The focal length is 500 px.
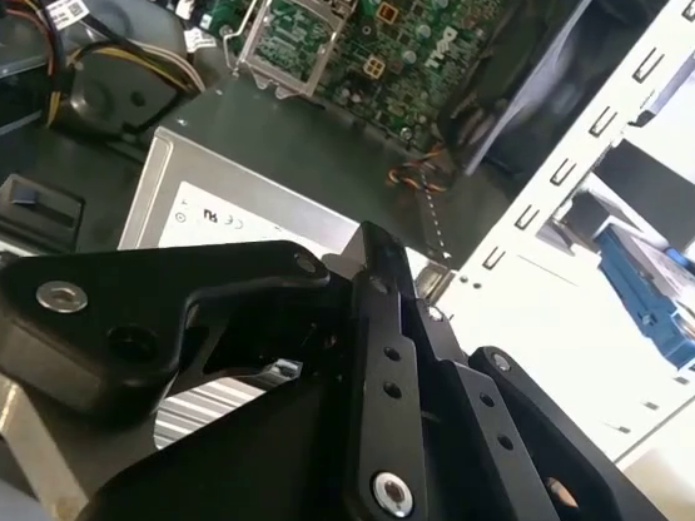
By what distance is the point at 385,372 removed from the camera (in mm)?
84

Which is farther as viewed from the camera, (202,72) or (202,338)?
(202,72)

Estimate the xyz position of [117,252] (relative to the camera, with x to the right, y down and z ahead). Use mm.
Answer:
(-40, -1, 86)

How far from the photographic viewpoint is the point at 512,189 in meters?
0.20

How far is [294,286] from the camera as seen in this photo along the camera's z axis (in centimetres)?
10.1

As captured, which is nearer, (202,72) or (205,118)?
(205,118)

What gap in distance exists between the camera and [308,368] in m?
0.11

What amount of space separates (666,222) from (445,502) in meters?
0.25

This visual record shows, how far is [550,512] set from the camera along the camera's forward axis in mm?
68

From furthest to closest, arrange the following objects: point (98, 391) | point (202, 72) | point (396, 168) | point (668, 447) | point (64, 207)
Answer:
1. point (668, 447)
2. point (202, 72)
3. point (396, 168)
4. point (64, 207)
5. point (98, 391)

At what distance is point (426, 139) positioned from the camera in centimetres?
34.2

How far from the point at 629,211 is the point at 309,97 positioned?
0.822 ft

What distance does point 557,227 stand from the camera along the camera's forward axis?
286 mm

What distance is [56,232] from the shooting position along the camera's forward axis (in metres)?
0.23

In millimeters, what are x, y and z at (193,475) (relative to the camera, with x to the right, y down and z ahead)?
(-19, 27, 61)

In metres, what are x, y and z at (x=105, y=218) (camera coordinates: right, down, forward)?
(-0.140, -0.024, 0.288)

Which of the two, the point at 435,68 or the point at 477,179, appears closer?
the point at 477,179

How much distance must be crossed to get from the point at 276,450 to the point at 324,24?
29.4 centimetres

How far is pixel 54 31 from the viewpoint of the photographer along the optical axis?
28.0 cm

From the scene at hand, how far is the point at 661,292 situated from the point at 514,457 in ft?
0.88

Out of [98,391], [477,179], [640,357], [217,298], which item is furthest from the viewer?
[640,357]

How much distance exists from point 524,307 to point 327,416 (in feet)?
1.26

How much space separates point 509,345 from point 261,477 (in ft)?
1.38
